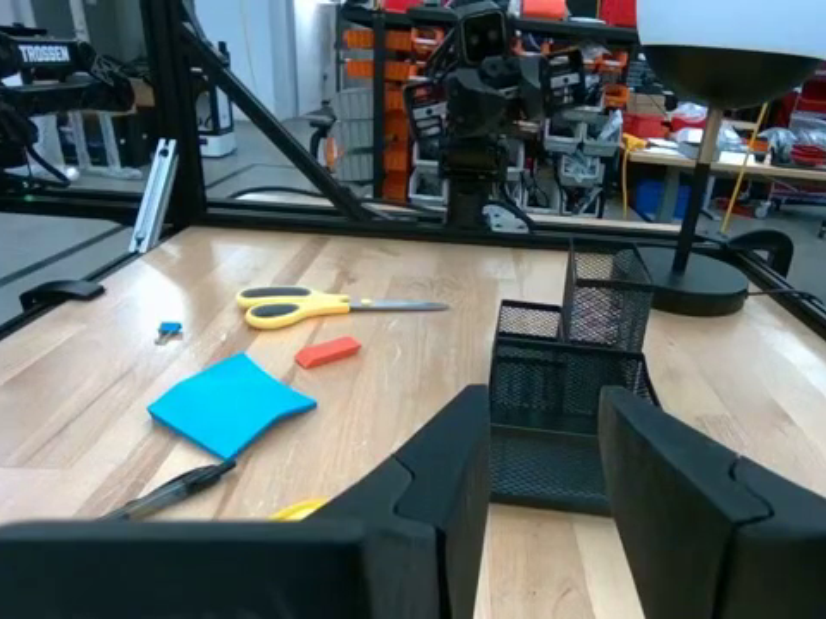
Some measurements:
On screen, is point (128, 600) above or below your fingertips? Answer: Below
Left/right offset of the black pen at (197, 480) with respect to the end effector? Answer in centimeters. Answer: Left: 17.0 centimeters
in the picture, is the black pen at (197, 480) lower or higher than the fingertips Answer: Lower
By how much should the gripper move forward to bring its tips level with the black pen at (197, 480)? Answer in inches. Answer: 6.0 inches
